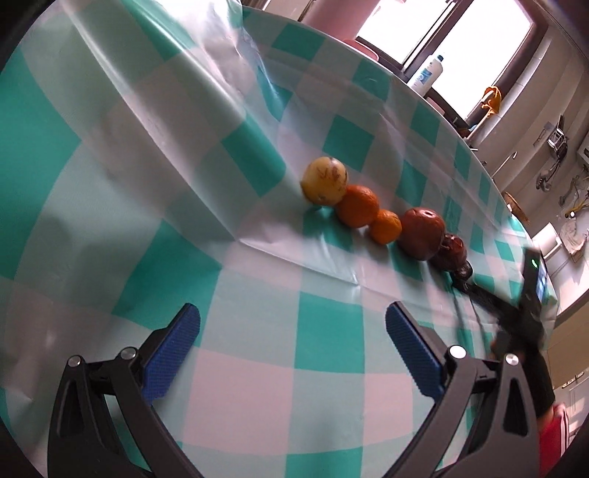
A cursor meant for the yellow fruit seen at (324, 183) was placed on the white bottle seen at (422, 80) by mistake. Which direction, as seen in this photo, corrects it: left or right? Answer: left
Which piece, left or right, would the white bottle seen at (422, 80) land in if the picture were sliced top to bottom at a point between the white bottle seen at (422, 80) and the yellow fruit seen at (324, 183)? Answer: right
